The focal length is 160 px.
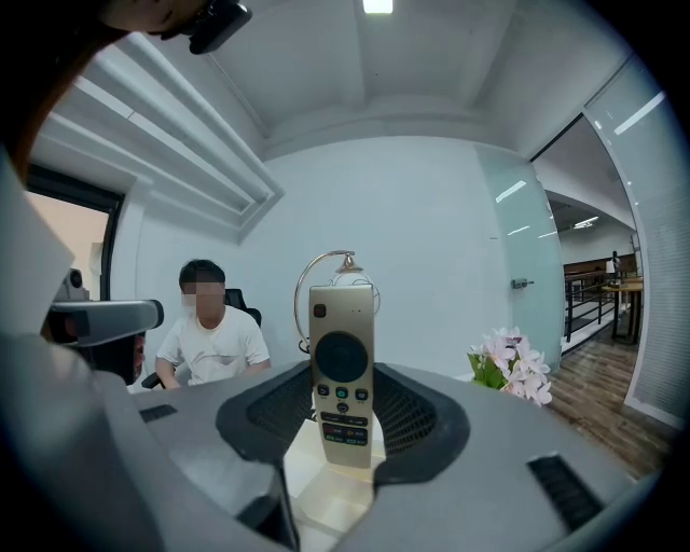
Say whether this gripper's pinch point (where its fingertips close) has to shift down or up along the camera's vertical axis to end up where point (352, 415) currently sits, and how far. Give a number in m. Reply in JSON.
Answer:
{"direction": "down", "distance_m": 0.043}

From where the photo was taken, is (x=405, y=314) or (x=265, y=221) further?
(x=265, y=221)

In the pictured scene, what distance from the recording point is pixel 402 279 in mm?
1165

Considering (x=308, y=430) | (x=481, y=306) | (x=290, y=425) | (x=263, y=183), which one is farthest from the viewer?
(x=263, y=183)

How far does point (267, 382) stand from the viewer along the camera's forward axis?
0.074 metres

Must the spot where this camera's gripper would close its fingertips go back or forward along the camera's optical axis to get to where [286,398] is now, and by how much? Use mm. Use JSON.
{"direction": "back", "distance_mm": 30}

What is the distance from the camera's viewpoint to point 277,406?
0.069 metres

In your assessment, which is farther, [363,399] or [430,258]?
[430,258]

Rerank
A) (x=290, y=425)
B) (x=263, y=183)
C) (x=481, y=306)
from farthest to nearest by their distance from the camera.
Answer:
(x=263, y=183), (x=481, y=306), (x=290, y=425)

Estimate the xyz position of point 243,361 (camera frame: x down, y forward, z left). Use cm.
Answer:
(38.3, 66.2, 48.9)

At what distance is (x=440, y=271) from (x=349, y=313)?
125.4cm

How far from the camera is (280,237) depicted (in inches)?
52.97

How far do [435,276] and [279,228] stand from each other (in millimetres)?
1349

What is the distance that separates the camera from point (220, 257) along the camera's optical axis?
121.1 centimetres

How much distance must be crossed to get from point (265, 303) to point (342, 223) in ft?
3.095

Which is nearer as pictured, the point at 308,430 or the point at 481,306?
the point at 308,430

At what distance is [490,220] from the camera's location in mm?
1074

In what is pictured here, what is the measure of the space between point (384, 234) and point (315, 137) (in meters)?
1.485

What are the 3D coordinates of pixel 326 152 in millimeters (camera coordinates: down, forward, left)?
(-1260, 1333, 183)

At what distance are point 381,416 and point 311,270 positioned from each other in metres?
1.240

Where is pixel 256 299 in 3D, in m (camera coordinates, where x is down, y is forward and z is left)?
(0.154, 1.358, 0.802)

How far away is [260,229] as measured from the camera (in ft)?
4.558

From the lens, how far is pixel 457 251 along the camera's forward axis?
3.648ft

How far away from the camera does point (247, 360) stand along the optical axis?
66.6cm

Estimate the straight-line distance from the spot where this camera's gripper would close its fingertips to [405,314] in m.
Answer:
1.154

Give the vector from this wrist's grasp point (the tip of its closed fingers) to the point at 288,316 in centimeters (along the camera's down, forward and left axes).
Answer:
(23.3, 119.0, 46.3)

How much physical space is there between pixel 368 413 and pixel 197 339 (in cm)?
86.5
